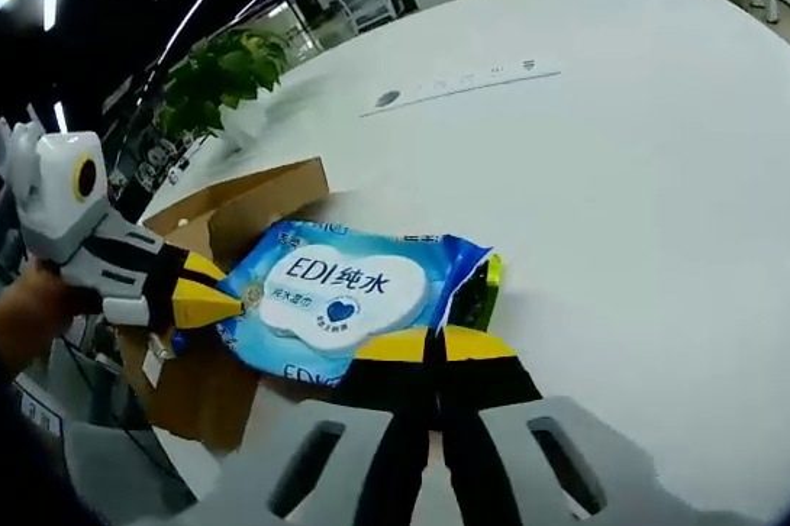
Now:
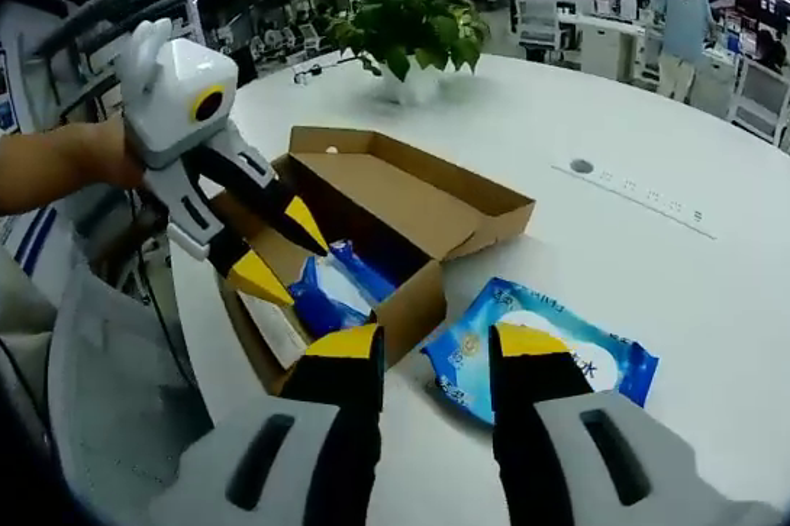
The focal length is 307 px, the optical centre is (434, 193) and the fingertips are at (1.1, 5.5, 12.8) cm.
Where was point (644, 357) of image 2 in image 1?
[460, 247]
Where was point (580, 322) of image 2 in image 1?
[365, 237]
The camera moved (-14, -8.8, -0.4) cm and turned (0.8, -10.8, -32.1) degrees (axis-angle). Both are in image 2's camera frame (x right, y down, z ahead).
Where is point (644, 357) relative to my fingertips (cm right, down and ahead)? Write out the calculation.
Match in image 1: (460, 247)
Lens distortion: too large to triangulate
Estimated depth ≈ 17.5 cm
Right of the camera ≈ 16.7 cm
Down from the camera ≈ 13.0 cm
Offset = (right, down, depth) − fingertips = (16.7, 13.0, 17.5) − (1.1, 5.5, 12.8) = (15.6, 7.5, 4.7) cm
Between the fingers? no
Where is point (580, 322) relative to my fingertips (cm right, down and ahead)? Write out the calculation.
Match in image 1: (365, 237)
Lens distortion: too large to triangulate
Estimated depth ≈ 21.7 cm
Right of the camera ≈ 12.1 cm
Down from the camera ≈ 10.7 cm
Offset = (right, down, depth) − fingertips = (12.1, 10.7, 21.7) − (1.1, 5.5, 12.8) = (11.0, 5.2, 8.9) cm
Between the fingers? no
